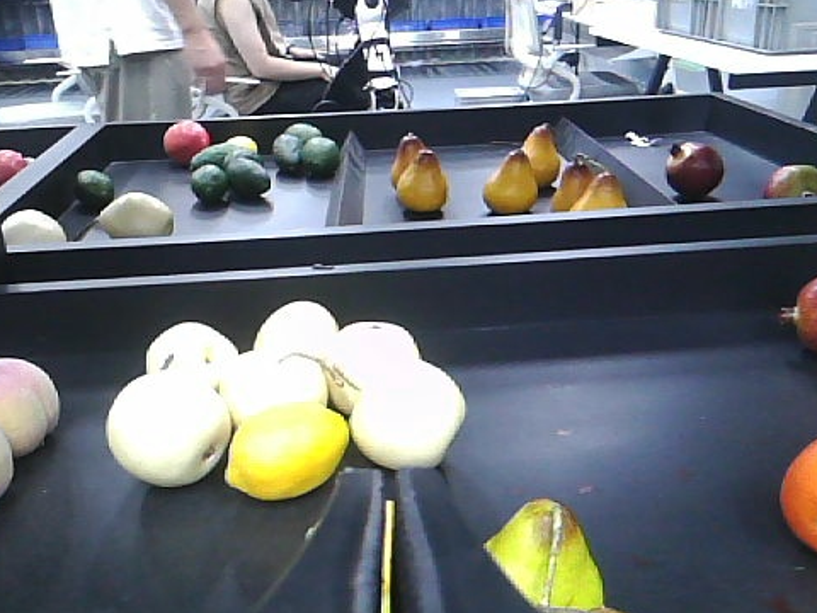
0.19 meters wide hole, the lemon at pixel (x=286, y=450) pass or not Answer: Yep.
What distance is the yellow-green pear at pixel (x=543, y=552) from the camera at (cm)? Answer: 42.7
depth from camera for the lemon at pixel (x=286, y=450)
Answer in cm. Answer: 57.8
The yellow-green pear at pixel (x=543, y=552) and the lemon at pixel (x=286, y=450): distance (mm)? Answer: 213
